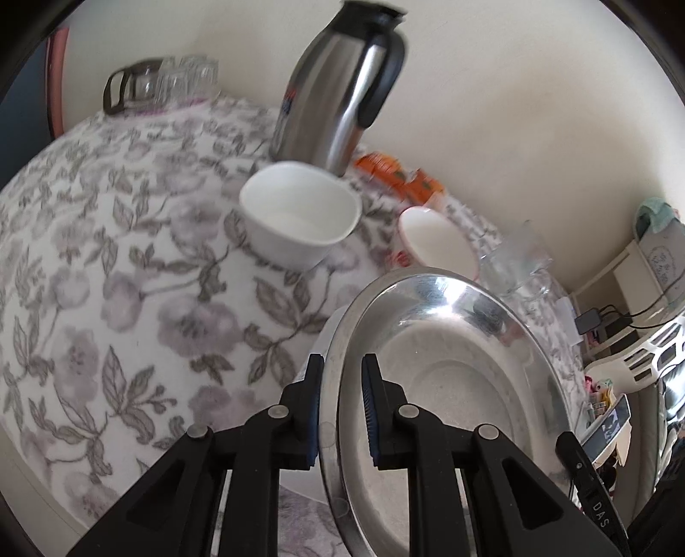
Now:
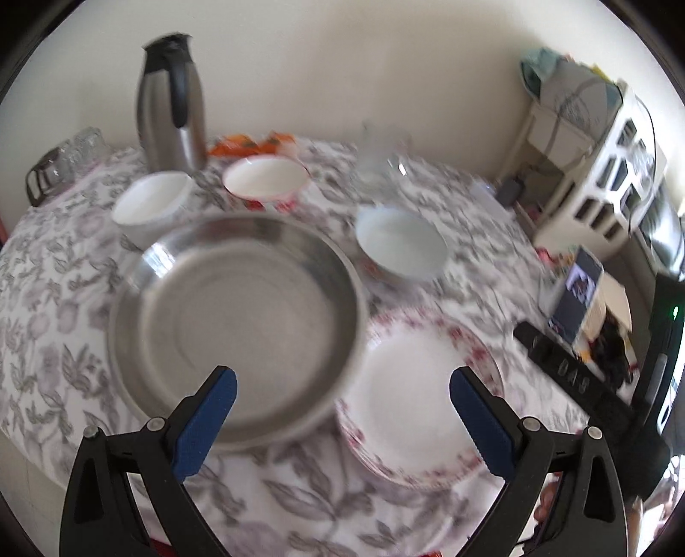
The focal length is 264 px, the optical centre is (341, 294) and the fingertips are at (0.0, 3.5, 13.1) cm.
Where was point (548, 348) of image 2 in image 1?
[595, 489]
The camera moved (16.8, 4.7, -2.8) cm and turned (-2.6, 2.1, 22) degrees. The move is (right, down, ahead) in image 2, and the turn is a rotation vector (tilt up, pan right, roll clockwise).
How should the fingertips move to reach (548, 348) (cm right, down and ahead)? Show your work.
In image 1: (595, 489)
Lens distortion: too large to triangulate
Depth by eye ~ 11.5 cm
Right of the camera ~ 11.9 cm
Down from the camera ~ 3.1 cm
Offset = (right, down, depth) - fingertips = (11.9, 3.1, 11.5) - (0.0, 3.5, 13.1) = (11.9, -0.4, -1.6) cm
Between the fingers? no
